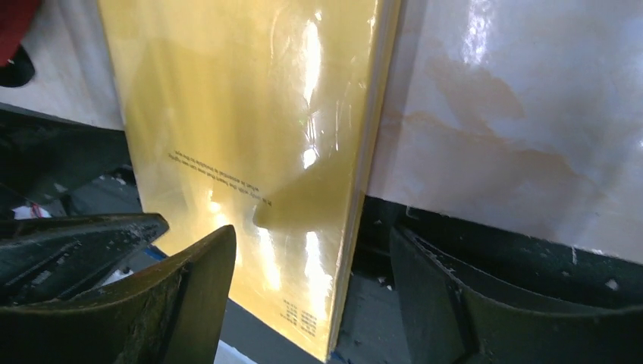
The book at x=250, y=129 lies ahead of the gripper tips, along the gripper axis, by 20 millimeters.
The book at x=250, y=129 lies to the gripper's left.
